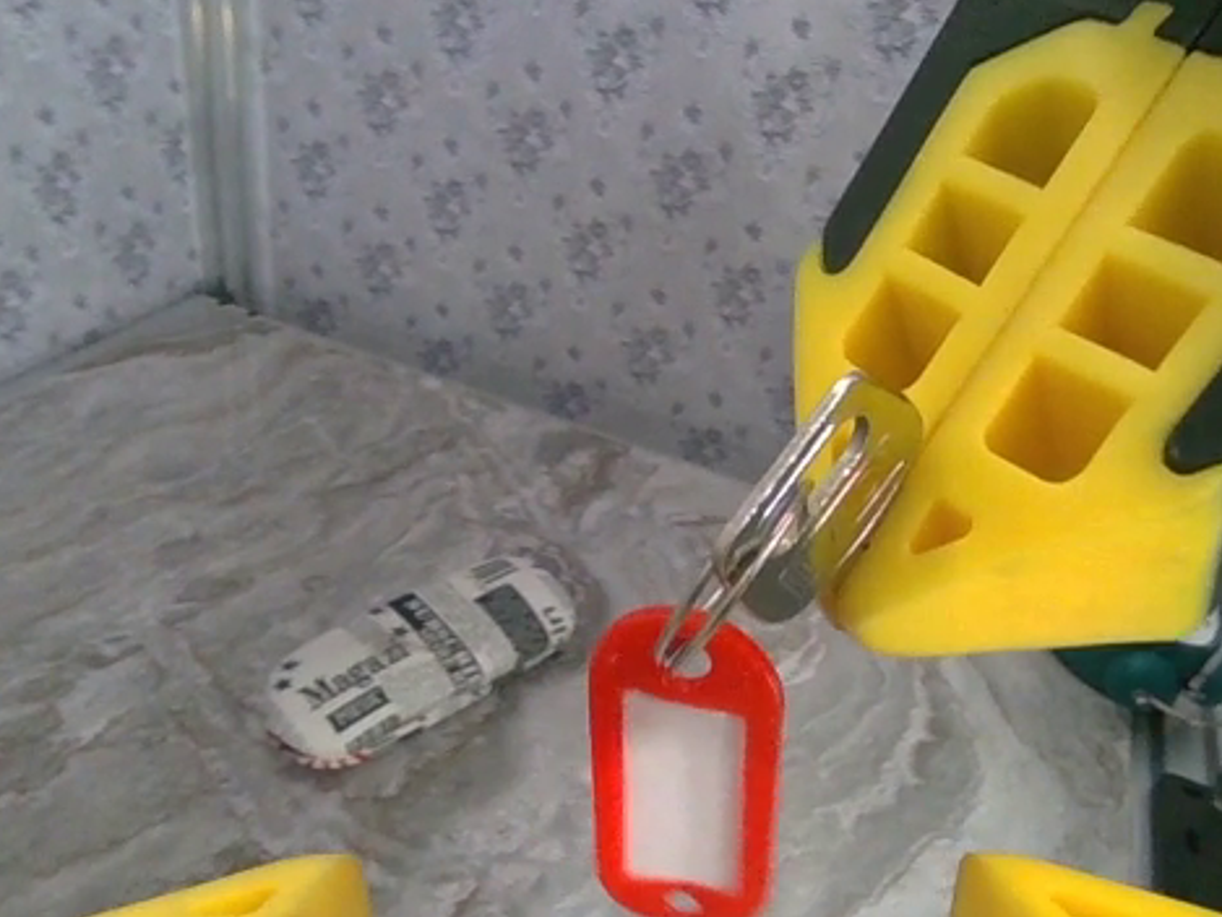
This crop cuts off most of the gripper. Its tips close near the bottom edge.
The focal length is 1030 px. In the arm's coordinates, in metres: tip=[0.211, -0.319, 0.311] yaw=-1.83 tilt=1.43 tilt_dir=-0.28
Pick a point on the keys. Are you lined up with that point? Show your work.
Keys: pixel (686, 764)
Where the gripper would land, going straight down: below the picture
Offset right in the picture ≈ 0.003 m
Offset up in the picture ≈ 0.018 m
Picture right, in the arm's axes = (cos(yaw), sin(yaw)) = (cos(-1.83), sin(-1.83)) = (-0.256, -0.967)
Picture up, in the arm's axes = (-sin(yaw), cos(yaw)) = (0.967, -0.256)
Move = offset right × picture right + offset up × picture up = 0.003 × (-0.256, -0.967) + 0.018 × (0.967, -0.256) = (0.017, -0.008) m
New position = tip + move = (0.211, -0.319) + (0.017, -0.008) = (0.228, -0.327) m
Distance to move = √(0.017² + (-0.008)²) = 0.019 m
Lined up (within 0.02 m)? 0.019 < 0.02, so yes
